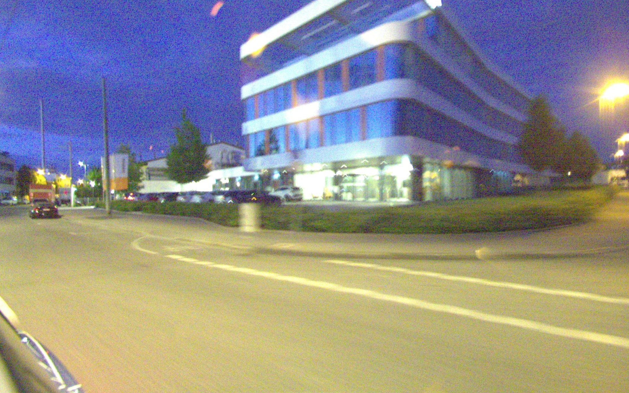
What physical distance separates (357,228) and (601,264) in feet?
19.4

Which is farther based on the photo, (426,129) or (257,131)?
(257,131)

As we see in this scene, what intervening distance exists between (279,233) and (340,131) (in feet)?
48.1

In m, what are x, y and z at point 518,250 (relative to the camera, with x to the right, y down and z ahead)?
(4.72, 1.21, 7.70)

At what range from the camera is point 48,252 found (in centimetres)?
1025

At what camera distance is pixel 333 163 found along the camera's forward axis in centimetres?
2411

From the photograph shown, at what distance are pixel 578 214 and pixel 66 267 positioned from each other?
15427mm

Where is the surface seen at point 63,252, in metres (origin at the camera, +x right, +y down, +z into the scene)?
(-7.96, 1.73, 10.33)

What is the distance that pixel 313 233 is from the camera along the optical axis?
37.7ft

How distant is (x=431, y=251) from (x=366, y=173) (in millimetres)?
21890

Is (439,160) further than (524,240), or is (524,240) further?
(439,160)

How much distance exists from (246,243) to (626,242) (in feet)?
34.1

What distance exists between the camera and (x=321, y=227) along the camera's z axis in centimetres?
1103

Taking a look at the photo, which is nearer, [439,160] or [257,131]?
[439,160]

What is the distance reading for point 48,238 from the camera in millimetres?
15587

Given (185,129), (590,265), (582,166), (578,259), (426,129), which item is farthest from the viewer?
(582,166)

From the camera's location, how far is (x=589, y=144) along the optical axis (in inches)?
2067

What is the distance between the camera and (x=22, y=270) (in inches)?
299

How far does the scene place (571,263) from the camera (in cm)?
692

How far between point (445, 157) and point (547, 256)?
785 inches

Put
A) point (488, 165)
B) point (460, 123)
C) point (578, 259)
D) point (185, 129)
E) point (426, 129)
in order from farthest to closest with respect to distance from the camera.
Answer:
point (488, 165)
point (185, 129)
point (460, 123)
point (426, 129)
point (578, 259)

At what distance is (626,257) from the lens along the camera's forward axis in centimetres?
704

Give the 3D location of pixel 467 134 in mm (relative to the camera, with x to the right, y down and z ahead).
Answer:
(14567, -5765, 31739)
